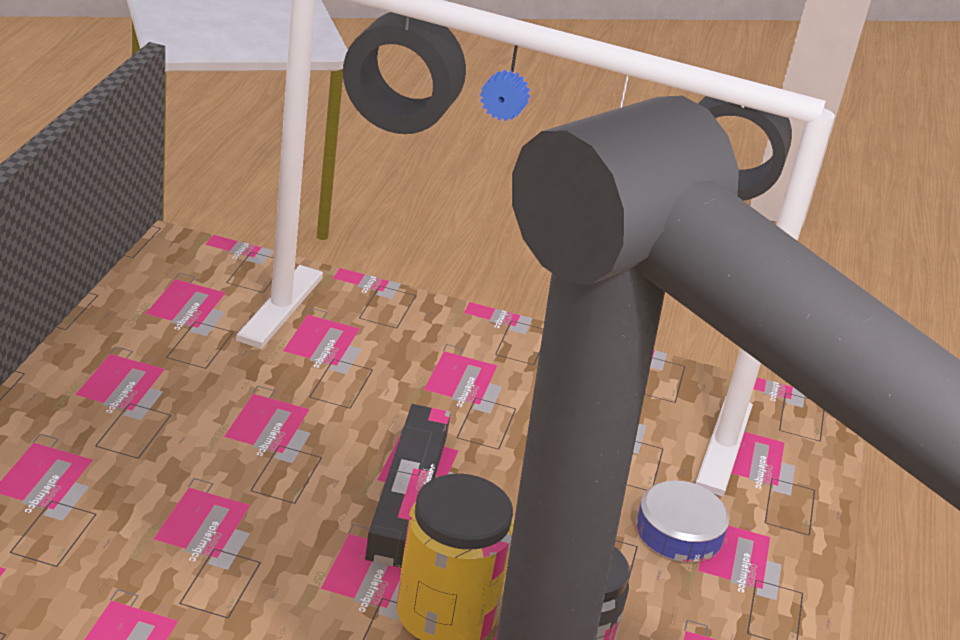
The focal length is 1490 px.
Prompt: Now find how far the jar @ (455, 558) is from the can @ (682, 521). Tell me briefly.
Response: Going straight from the can @ (682, 521) to the jar @ (455, 558) covers 0.9 feet.

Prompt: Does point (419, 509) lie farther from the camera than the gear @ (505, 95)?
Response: No.

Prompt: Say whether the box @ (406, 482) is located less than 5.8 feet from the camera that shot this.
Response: Yes.

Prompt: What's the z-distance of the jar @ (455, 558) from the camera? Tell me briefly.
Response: In camera coordinates, the jar @ (455, 558) has a depth of 4.0 feet.

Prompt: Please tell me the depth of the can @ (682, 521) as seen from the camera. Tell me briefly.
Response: The camera is separated from the can @ (682, 521) by 4.6 feet.

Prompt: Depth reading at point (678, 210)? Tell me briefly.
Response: The distance from the camera to point (678, 210) is 2.7 feet.

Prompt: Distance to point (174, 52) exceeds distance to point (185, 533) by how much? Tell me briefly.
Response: How much farther point (174, 52) is than point (185, 533) from the camera: 5.8 feet.

